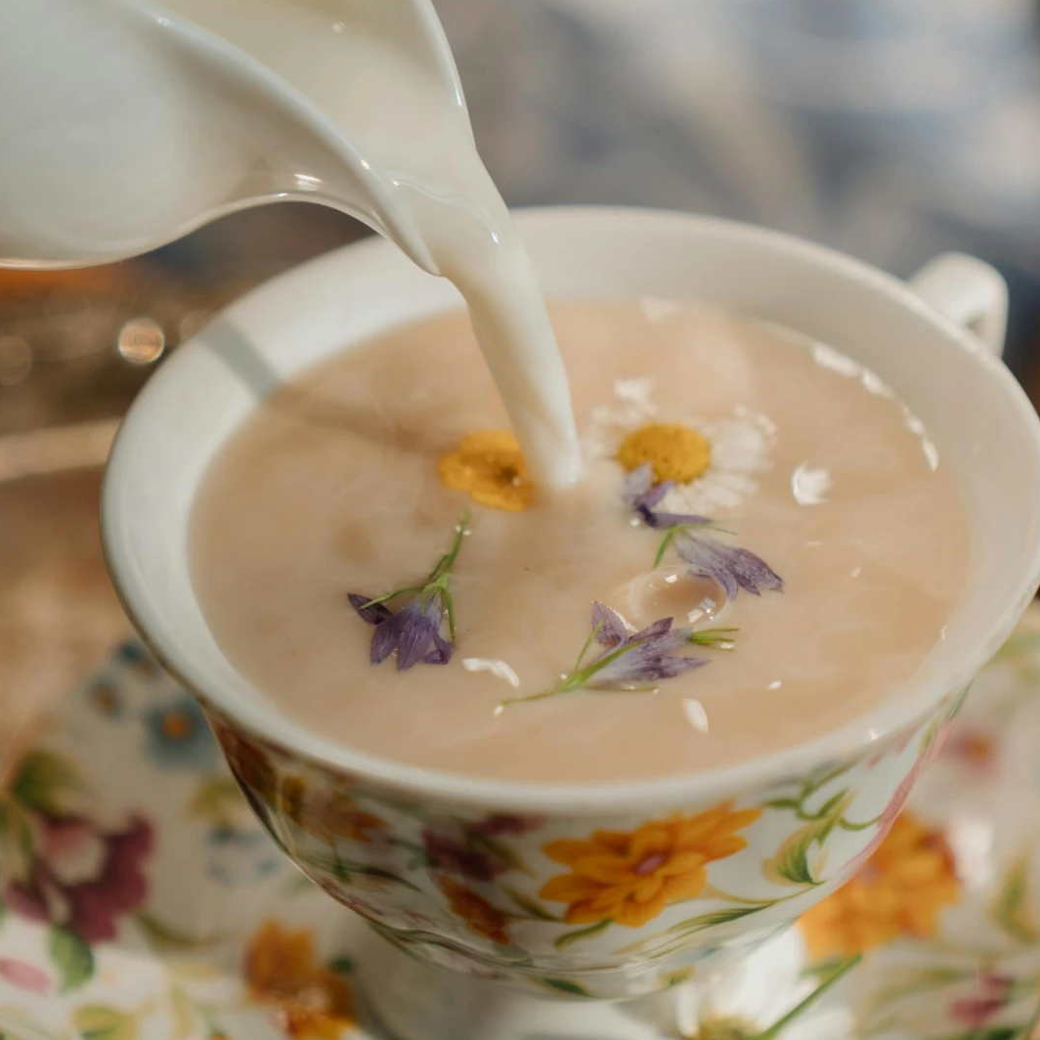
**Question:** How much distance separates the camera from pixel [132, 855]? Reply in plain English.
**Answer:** Looks like 327mm.

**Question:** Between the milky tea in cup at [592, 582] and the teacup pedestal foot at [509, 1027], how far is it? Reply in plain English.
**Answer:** Around 51mm, point to point.

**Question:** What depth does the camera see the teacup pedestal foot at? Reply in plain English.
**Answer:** It's 299mm away.

